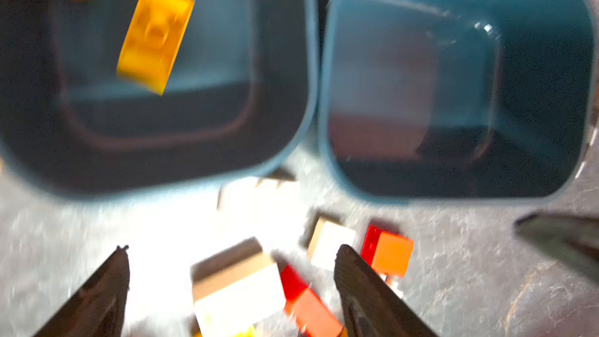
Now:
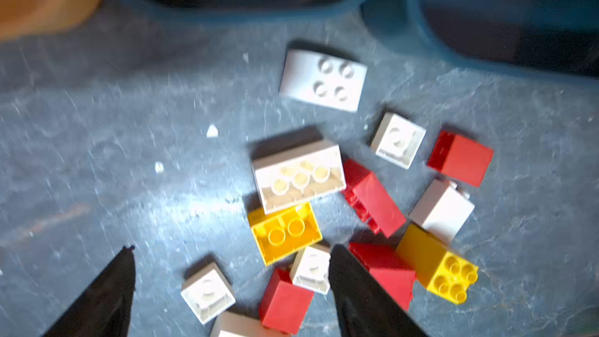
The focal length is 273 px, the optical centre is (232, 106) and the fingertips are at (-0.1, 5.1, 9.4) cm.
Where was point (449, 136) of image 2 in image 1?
[376, 232]
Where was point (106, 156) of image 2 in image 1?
[28, 305]
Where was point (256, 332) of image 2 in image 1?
out of view
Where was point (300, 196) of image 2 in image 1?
[241, 320]
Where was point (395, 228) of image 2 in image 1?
out of view
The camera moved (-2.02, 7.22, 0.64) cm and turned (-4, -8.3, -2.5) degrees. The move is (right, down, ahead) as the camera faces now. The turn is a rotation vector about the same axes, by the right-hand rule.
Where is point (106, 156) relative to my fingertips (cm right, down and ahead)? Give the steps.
In image 1: (28, 305)
Lens distortion: small, but non-square pixels can throw off triangulation
Estimated depth ~ 20.6 cm
Right of the camera ~ -9.6 cm
Down from the camera ~ 3.6 cm
Offset = (right, down, depth) - fingertips = (-9.6, 3.6, 20.6) - (-0.1, 5.1, 9.4) = (-9.5, -1.5, 11.2) cm
Between the fingers? no
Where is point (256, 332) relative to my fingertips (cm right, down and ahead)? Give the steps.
In image 1: out of view, so can't triangulate
Estimated depth ~ 21.9 cm
Right of the camera ~ 1.9 cm
Down from the camera ~ 17.0 cm
Offset = (right, down, depth) - fingertips = (1.9, 17.0, 21.9) - (-0.1, 5.1, 9.4) = (2.0, 11.9, 12.5) cm
Between the fingers? no
